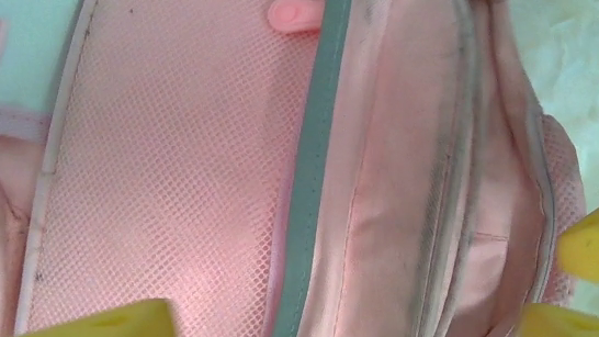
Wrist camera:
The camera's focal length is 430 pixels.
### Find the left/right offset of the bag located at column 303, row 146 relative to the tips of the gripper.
2.0 cm to the left to line up with the bag located at column 303, row 146.

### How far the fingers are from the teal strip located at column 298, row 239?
Estimated at 9.5 cm.

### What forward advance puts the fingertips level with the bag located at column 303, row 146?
About 10.8 cm.

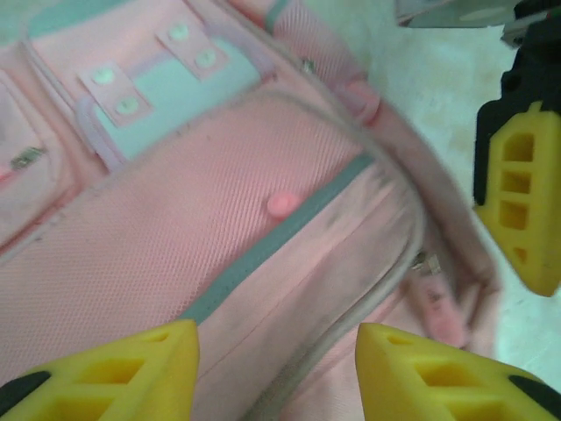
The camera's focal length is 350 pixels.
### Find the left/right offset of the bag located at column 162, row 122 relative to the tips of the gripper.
7.1 cm to the left to line up with the bag located at column 162, row 122.

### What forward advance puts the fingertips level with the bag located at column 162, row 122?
About 14.4 cm.

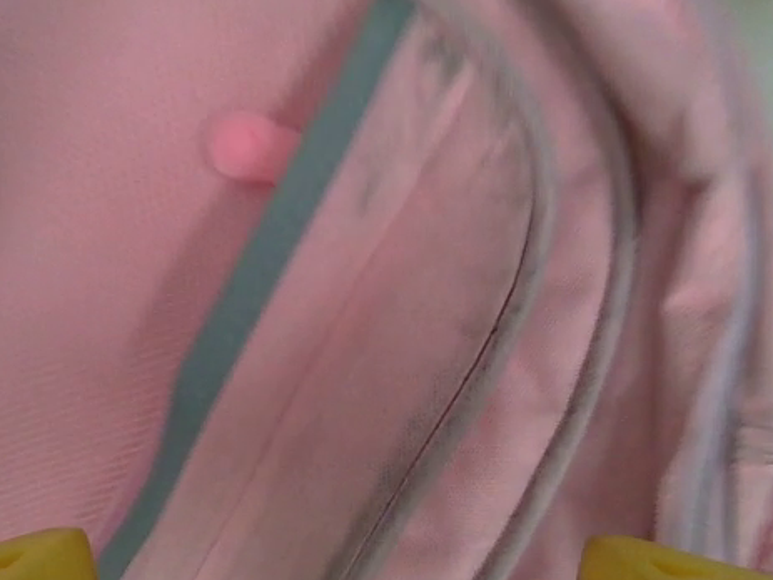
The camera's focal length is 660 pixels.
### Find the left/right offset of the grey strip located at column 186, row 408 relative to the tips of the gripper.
3.4 cm to the left to line up with the grey strip located at column 186, row 408.

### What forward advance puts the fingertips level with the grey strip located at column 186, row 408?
About 5.8 cm.

